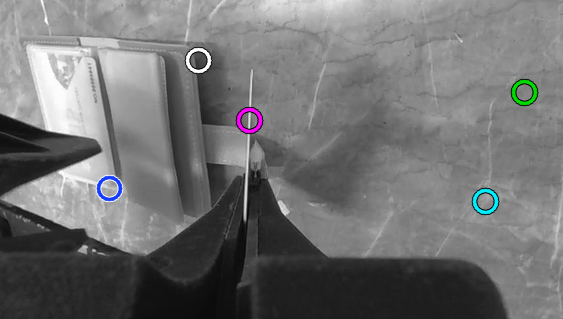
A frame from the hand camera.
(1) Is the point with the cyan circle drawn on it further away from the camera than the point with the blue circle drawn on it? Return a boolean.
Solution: False
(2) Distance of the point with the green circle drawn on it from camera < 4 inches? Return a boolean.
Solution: False
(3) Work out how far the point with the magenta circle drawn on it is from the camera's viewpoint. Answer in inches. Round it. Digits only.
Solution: 8
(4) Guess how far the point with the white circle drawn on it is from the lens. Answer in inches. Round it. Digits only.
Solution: 8
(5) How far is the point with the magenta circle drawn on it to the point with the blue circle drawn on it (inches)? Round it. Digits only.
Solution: 6
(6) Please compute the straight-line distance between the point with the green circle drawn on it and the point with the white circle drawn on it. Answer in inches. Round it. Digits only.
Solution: 6
